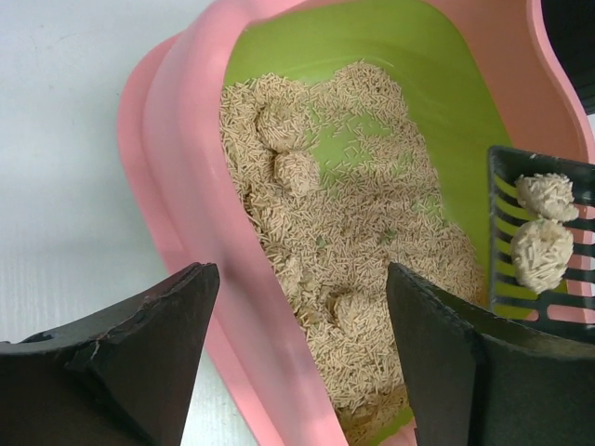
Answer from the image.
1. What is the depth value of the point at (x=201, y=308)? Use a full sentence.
From where the picture was taken, the point at (x=201, y=308) is about 133 mm away.
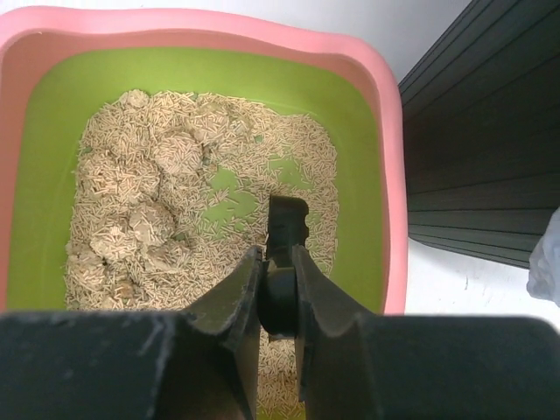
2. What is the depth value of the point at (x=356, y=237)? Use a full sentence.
From where the picture was taken, the point at (x=356, y=237) is about 292 mm away.
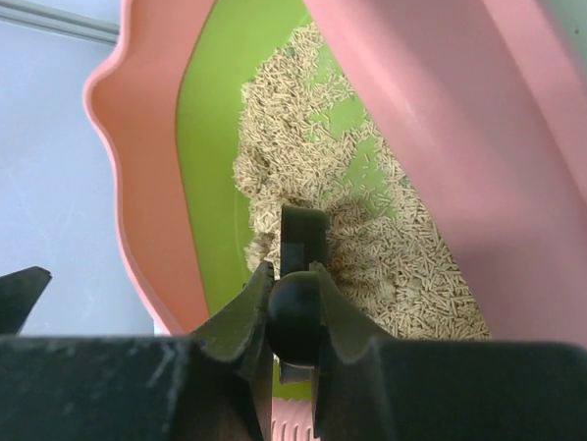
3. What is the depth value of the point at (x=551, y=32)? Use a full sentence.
From where the picture was taken, the point at (x=551, y=32) is about 112 mm away.
